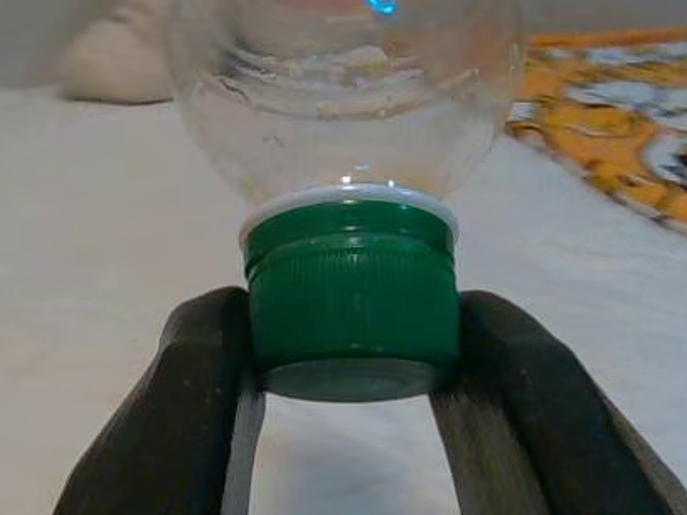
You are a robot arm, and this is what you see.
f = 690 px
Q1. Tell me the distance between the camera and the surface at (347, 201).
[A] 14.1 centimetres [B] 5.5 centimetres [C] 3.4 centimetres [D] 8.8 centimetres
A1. D

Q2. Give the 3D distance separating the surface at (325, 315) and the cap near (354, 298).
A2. 0.4 centimetres

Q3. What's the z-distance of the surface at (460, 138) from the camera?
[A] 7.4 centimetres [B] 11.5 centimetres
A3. B

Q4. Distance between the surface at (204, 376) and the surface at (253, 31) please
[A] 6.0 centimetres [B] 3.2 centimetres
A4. A

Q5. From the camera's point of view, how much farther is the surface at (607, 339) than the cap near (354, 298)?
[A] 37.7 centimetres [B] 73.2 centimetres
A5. A

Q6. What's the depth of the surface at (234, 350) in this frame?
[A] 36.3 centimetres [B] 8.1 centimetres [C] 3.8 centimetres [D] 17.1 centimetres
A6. B

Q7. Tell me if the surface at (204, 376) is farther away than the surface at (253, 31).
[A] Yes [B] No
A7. B

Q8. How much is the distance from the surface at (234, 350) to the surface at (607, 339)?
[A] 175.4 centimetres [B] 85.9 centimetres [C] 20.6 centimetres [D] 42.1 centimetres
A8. D

